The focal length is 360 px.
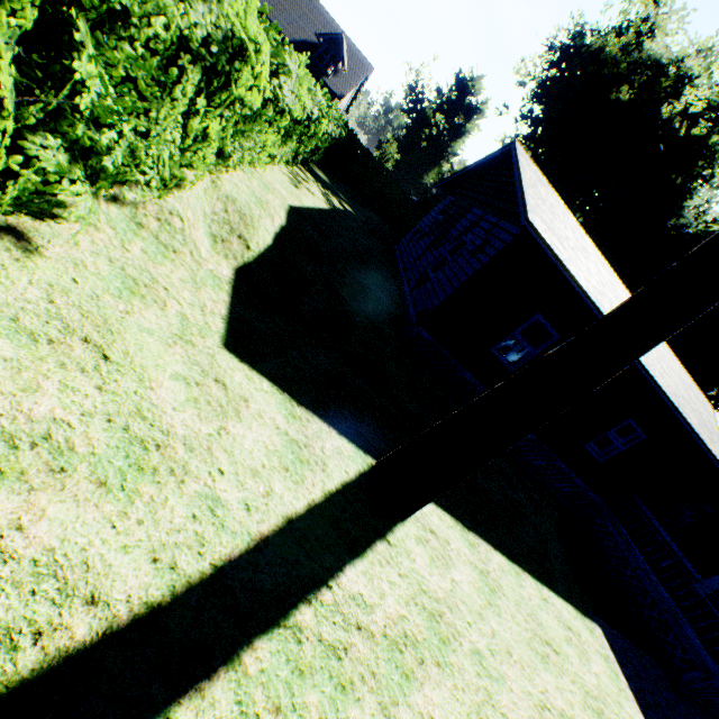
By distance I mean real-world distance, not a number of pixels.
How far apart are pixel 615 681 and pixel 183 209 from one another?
11.7 meters

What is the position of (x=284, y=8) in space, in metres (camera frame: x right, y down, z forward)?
(-6.55, -30.76, 31.50)

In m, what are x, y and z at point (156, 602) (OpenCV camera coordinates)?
(-1.45, 1.74, 2.57)

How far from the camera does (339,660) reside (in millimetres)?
3266

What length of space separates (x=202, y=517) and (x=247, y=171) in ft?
25.7

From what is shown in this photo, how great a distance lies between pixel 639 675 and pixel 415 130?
72.7 metres

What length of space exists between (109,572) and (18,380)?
1682 millimetres

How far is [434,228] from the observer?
596 inches

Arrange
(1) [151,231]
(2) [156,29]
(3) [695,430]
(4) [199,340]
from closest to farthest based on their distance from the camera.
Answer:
(2) [156,29], (4) [199,340], (1) [151,231], (3) [695,430]

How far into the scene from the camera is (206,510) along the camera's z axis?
3277 millimetres

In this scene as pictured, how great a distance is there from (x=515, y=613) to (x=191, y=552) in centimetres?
555

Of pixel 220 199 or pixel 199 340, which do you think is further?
pixel 220 199

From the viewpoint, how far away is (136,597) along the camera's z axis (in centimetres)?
251

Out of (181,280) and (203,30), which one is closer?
(203,30)

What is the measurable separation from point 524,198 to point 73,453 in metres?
9.13

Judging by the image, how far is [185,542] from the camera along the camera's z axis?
9.77 feet

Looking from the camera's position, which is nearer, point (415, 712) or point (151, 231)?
point (415, 712)

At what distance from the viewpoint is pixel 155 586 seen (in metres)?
2.63

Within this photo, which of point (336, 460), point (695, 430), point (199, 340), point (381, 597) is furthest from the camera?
point (695, 430)

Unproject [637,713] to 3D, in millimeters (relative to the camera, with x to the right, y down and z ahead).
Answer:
(5172, 6593, 6688)

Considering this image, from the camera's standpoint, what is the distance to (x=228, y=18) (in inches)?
167

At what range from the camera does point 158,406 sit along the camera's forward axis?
363cm

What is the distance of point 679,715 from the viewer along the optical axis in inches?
317
